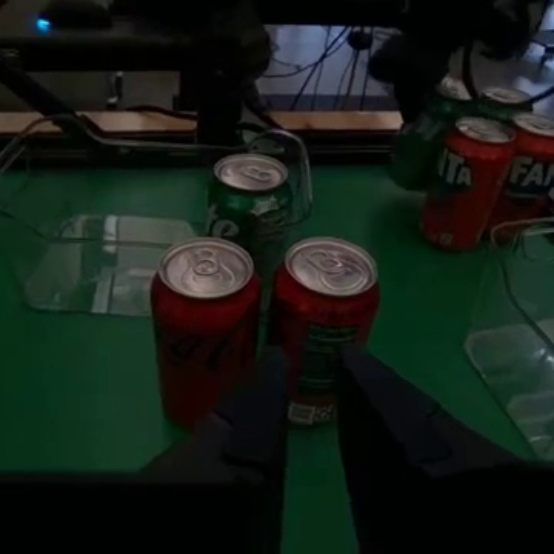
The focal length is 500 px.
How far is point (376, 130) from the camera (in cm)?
73.1
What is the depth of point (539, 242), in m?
0.54
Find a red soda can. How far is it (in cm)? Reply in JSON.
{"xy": [477, 154], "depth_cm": 44.6}
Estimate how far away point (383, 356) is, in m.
0.41
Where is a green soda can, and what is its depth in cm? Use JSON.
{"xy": [419, 143], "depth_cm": 50.3}
